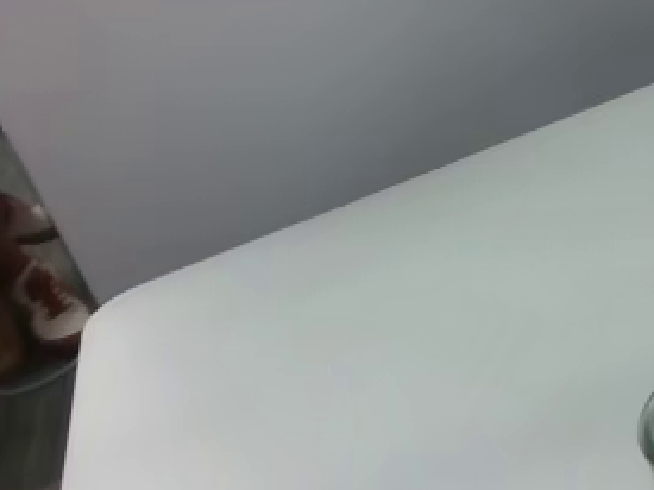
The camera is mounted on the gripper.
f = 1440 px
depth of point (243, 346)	652 mm
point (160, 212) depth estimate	919 mm
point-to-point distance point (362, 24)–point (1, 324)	1610 mm
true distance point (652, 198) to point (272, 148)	322 mm
